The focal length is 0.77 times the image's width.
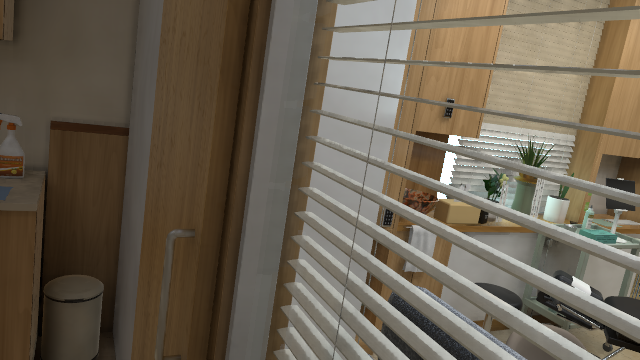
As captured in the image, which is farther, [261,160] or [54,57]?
[54,57]

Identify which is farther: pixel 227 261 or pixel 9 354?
pixel 9 354

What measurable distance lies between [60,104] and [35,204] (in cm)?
63.9

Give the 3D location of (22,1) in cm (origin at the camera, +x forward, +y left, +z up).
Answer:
(214.5, 127.7, 76.6)

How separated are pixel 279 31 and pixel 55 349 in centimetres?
209.2

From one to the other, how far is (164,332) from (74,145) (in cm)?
174.4

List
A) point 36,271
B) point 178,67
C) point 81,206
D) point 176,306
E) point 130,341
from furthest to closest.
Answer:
point 81,206
point 36,271
point 130,341
point 178,67
point 176,306

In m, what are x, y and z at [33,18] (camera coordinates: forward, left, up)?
(2.176, 1.248, 0.704)

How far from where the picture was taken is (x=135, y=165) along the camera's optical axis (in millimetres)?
2126

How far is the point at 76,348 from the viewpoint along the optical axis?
2260 millimetres

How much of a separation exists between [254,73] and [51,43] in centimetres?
185.5

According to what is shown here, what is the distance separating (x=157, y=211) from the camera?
128.2 centimetres

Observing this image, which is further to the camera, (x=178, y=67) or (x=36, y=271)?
(x=36, y=271)

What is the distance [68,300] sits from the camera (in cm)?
218.3

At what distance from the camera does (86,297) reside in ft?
7.32

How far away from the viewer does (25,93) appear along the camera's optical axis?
2.23 m

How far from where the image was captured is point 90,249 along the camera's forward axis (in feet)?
8.19

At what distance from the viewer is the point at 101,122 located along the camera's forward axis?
7.840ft

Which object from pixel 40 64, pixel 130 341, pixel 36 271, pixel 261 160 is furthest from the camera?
pixel 40 64

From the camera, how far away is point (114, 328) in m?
2.56

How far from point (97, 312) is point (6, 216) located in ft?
2.25

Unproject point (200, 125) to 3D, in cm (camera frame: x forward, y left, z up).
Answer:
(90.0, 21.5, 9.8)

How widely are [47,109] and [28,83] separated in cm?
13.3
